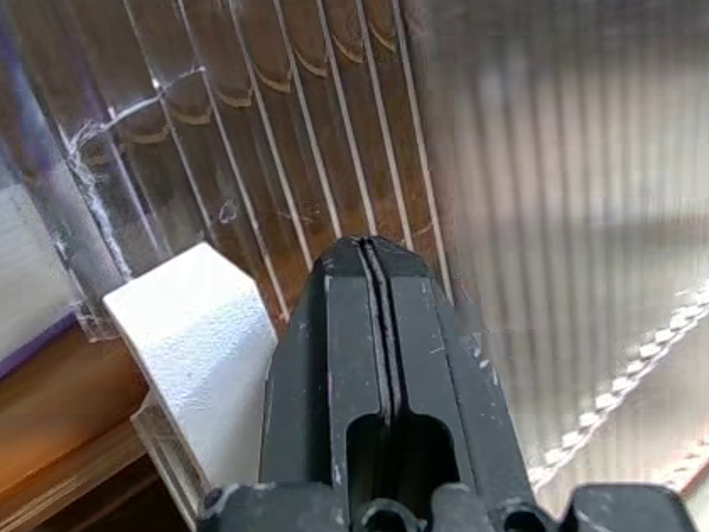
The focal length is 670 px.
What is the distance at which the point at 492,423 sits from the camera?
0.07m

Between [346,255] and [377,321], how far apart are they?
0.02 metres

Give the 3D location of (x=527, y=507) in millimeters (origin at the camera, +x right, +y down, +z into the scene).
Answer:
(17, 23, 66)

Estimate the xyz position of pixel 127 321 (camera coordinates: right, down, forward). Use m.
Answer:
(-0.033, 0.008, 0.096)

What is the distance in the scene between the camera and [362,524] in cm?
6.3

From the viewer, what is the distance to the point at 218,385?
93 millimetres

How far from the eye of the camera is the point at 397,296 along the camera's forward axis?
8.8cm

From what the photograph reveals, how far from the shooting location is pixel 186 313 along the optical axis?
0.10 meters

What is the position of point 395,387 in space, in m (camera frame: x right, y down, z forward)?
(0.004, 0.013, 0.073)

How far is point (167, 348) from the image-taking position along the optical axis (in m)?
0.09

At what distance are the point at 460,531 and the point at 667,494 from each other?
2.3 centimetres

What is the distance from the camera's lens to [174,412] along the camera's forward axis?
9.1cm

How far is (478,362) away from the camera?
8.2 cm

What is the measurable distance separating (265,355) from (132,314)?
0.068ft

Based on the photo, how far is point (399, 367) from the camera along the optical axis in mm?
76
